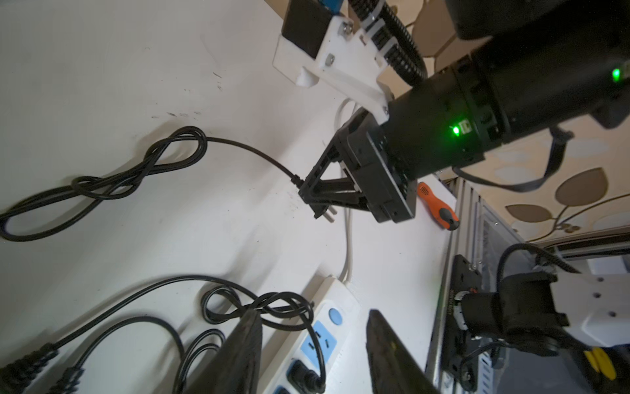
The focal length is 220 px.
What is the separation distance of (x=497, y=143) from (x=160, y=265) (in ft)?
0.978

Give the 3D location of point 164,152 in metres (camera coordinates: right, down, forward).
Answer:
(-0.178, -0.049, 0.262)

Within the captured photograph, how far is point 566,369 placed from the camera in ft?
1.532

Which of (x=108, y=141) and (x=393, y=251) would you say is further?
(x=393, y=251)

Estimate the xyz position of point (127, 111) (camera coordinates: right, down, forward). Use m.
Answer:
(-0.220, -0.093, 0.259)

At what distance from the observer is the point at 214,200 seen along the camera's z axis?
27.0 cm

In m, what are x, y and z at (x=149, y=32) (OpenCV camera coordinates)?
(-0.231, -0.215, 0.308)

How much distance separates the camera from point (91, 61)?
261 mm

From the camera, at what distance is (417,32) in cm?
42.2

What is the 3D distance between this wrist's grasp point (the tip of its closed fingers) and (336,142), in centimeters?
10.4

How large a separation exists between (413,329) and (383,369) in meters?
0.324

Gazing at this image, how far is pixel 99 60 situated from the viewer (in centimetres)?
26.5

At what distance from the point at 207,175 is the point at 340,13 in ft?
0.717

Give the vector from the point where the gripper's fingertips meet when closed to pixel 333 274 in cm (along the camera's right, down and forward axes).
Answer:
(2.7, 5.2, 21.2)

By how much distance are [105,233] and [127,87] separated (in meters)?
0.170

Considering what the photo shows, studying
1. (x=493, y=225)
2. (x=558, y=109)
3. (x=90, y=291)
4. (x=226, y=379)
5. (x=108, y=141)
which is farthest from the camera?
(x=493, y=225)

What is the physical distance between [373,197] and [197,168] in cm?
22.4

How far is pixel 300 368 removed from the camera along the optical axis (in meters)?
0.216

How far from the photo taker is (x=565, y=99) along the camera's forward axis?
0.111 m

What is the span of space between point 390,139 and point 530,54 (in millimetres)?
76

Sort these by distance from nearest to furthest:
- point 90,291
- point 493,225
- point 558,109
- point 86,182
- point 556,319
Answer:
point 558,109
point 90,291
point 86,182
point 556,319
point 493,225

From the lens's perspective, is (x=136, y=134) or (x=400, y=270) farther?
(x=400, y=270)

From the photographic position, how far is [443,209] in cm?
42.8

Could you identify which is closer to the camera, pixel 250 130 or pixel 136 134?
pixel 136 134

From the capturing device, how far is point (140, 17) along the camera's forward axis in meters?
0.310

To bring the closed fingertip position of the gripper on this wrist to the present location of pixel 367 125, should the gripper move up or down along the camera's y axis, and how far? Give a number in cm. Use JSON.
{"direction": "up", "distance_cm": 9.2}

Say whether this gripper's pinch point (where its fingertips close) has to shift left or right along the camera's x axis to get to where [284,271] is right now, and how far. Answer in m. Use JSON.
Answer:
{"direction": "left", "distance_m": 0.037}
